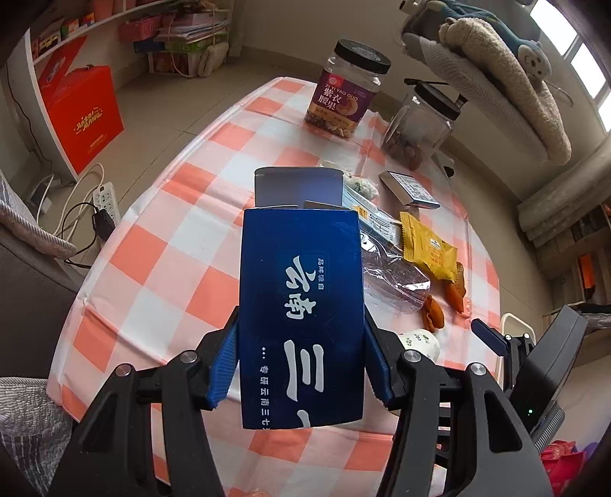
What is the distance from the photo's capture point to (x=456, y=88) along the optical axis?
1.028ft

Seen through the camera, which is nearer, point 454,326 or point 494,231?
point 454,326

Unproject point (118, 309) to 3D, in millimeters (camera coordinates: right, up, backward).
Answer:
(-194, -59, -189)

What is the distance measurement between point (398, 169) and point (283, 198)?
35.0 centimetres

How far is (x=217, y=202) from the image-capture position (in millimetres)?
271

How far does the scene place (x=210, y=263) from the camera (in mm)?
240

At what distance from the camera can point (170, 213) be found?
249mm

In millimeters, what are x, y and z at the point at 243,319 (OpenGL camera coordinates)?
(-25, -28, -97)

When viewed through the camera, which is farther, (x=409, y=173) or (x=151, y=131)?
(x=151, y=131)

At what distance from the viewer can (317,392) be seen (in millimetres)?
89

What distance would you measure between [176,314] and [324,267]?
18.1cm

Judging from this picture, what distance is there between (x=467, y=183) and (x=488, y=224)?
0.249 metres

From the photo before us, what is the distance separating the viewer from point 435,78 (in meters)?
0.793

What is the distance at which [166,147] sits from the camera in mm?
612

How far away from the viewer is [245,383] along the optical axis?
3.51 inches

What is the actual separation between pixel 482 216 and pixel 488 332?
105.3 centimetres

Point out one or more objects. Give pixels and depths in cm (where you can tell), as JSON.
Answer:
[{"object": "white bin", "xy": [516, 329]}, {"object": "dark blue carton", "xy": [302, 314], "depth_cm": 9.9}]

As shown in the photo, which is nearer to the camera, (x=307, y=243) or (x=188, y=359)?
(x=188, y=359)
